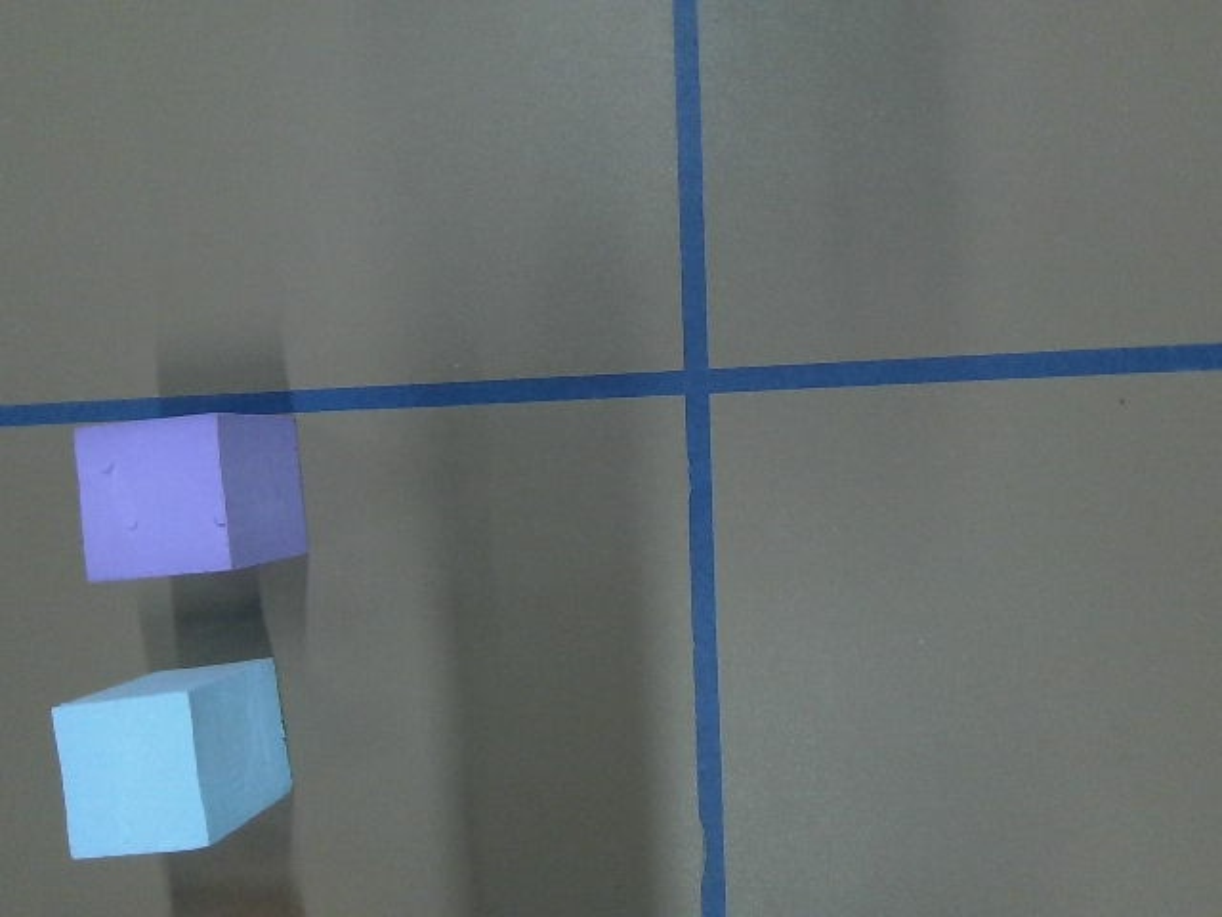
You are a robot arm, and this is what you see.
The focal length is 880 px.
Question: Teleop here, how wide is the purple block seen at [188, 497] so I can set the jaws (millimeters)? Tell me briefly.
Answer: About 60 mm, judging by the image.

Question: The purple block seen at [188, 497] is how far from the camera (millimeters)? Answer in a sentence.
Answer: It's about 335 mm away.

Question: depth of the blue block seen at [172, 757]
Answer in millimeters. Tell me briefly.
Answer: Roughly 333 mm from the viewpoint.

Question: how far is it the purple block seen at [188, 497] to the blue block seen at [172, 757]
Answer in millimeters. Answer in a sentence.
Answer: They're about 99 mm apart.

